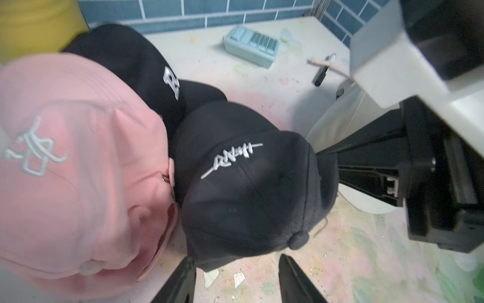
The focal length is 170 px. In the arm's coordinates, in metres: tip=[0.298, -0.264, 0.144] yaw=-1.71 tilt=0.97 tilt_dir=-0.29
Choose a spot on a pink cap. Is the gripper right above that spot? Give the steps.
Pink cap: at (78, 157)
Where the gripper would land: (213, 259)
Offset right in the picture: about -0.119 m
Offset up in the picture: about 0.066 m
Picture right, in the arm's axes = (cos(yaw), sin(yaw)) = (cos(-1.71), sin(-1.71)) = (-0.139, -0.990)
Picture up, in the arm's axes = (-sin(yaw), cos(yaw)) = (0.990, -0.139)
Move = offset right * picture right + offset up * picture up = -0.119 * (-0.139, -0.990) + 0.066 * (0.990, -0.139) = (0.082, 0.109) m
New position = tip + move = (0.298, -0.264) + (0.082, 0.109) = (0.380, -0.155) m
Distance to move = sqrt(0.082^2 + 0.109^2) = 0.136 m
Lined up (within 0.02 m)? 0.136 >= 0.02, so no
